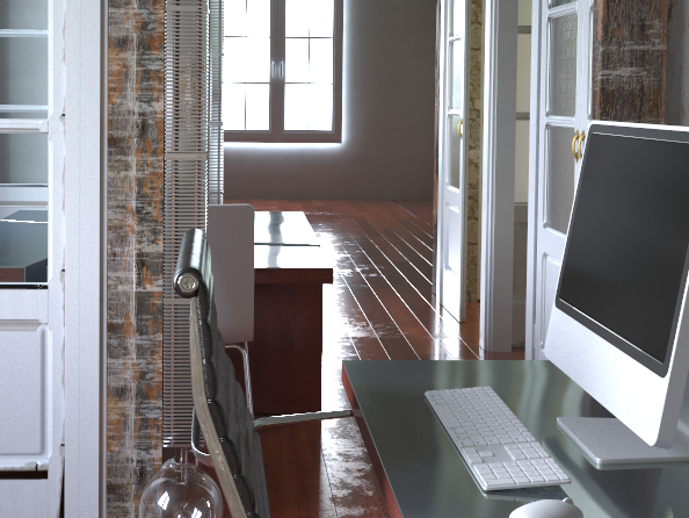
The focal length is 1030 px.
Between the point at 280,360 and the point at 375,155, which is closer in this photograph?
the point at 280,360

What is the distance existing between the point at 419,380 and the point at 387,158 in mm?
10748

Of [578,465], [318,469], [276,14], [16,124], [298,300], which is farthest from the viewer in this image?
[276,14]

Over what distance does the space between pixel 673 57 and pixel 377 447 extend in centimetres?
171

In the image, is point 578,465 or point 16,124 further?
point 16,124

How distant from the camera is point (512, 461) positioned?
1498 millimetres

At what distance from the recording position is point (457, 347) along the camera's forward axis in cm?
529

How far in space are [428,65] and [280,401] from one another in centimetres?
892

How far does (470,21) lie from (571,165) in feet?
6.38

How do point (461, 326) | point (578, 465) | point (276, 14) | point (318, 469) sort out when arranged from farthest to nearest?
point (276, 14) > point (461, 326) > point (318, 469) > point (578, 465)

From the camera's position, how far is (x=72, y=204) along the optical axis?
2766 mm

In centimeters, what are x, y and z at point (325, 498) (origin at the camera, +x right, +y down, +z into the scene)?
(-6, 74, 332)

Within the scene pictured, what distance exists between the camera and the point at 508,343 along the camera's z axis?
523 cm

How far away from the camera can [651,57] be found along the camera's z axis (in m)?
2.76

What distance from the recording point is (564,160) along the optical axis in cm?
400

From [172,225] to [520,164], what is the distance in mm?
2811

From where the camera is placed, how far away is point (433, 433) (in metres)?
1.65

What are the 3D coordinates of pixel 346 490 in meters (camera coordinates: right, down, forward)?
(0.00, 0.73, 3.39)

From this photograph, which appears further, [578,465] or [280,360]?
[280,360]

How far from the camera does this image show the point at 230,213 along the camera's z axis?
315cm

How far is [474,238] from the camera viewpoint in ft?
21.2

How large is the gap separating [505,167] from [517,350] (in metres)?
0.92

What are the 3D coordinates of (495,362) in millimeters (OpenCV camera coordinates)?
(296, 201, 2083)
